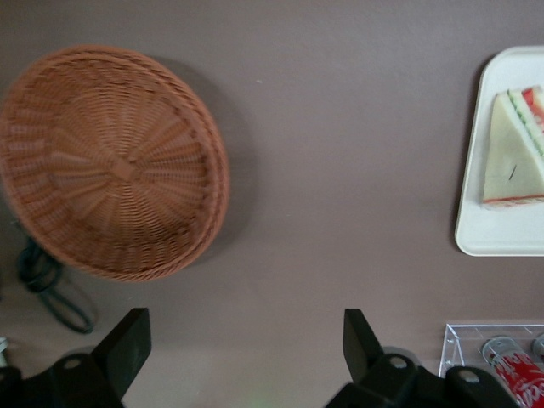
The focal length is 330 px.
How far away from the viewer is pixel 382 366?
10.3 cm

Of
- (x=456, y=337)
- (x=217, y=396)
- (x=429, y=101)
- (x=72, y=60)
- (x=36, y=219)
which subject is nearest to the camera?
(x=72, y=60)

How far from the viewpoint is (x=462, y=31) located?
0.382 meters

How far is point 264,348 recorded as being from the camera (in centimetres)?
54.1

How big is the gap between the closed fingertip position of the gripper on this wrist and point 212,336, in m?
0.416

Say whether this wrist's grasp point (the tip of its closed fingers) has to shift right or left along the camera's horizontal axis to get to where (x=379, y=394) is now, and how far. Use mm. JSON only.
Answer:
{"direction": "right", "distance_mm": 40}

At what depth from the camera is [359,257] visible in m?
0.481

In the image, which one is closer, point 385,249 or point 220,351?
point 385,249

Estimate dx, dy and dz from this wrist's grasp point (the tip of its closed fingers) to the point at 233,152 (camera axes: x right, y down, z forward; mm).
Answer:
(-42, -127, 276)

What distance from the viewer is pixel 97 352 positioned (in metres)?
0.114

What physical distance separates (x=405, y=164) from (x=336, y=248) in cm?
15.0

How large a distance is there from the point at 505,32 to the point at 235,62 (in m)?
0.316

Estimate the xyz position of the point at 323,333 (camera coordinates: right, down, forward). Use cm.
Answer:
(7.9, 20.0, 52.6)

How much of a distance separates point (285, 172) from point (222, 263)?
0.166 meters

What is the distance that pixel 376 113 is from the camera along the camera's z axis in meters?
0.416

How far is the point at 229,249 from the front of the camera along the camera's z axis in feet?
1.594

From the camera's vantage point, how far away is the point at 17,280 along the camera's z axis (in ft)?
1.716

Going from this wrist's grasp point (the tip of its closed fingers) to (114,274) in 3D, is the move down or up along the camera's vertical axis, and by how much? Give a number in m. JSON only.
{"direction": "down", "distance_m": 0.037}

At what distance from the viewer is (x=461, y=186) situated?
1.442 feet

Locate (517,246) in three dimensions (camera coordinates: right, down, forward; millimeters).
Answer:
(340, 53, 458)

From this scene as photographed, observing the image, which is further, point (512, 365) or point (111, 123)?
point (512, 365)

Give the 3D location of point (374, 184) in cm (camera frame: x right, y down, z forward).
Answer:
(13.5, -3.2, 44.5)

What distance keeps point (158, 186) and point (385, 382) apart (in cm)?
40.8

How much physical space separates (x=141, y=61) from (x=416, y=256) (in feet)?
1.426

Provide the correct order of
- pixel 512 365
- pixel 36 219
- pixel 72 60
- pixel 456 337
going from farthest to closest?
pixel 456 337, pixel 512 365, pixel 36 219, pixel 72 60

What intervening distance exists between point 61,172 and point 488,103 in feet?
1.843
